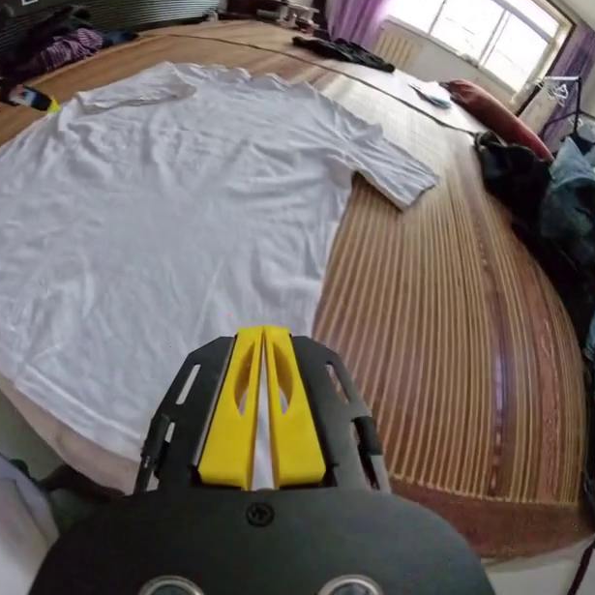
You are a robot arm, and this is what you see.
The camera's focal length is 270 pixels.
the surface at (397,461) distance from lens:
0.25 m
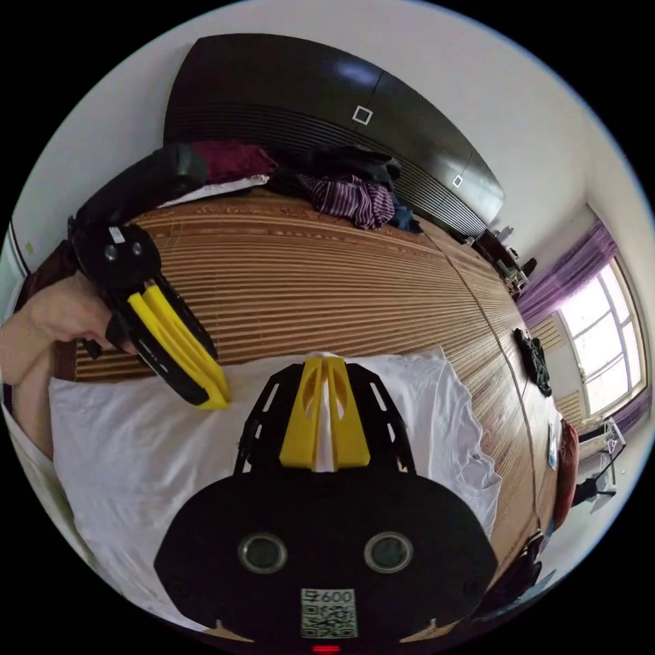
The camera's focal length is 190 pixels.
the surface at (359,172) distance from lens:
0.52 m
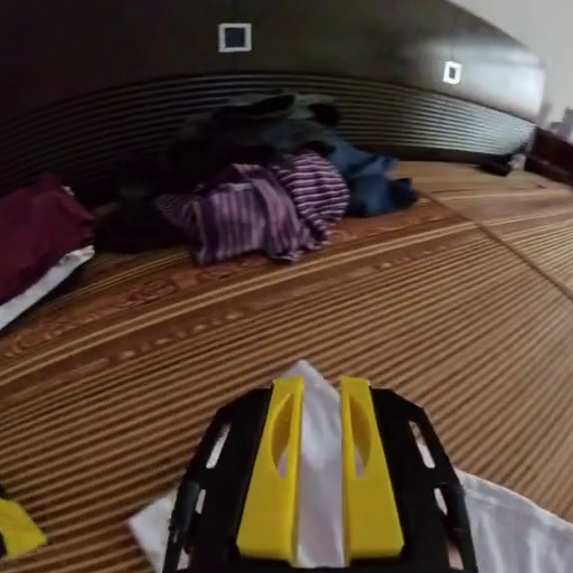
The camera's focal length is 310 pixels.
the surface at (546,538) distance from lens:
0.19 m
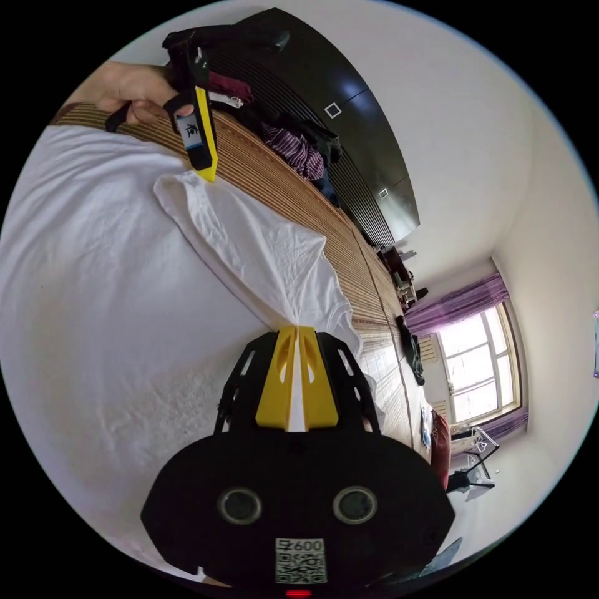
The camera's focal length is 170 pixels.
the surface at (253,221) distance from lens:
0.25 m
